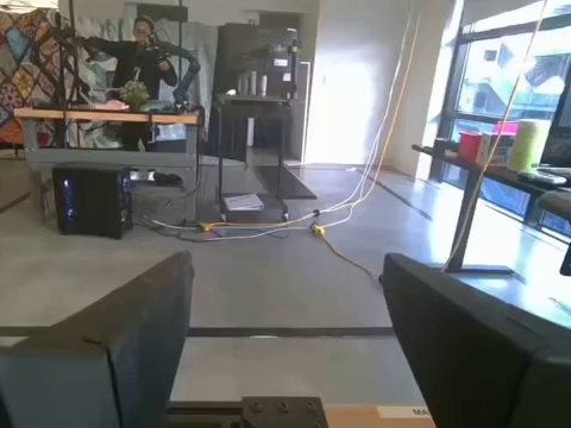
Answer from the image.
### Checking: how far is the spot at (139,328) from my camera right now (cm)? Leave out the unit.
6

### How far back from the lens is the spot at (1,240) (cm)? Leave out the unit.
245

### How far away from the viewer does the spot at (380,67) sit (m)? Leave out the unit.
4.53

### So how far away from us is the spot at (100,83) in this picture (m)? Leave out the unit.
2.73

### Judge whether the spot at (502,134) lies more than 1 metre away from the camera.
Yes

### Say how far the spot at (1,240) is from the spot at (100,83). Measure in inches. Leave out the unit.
52

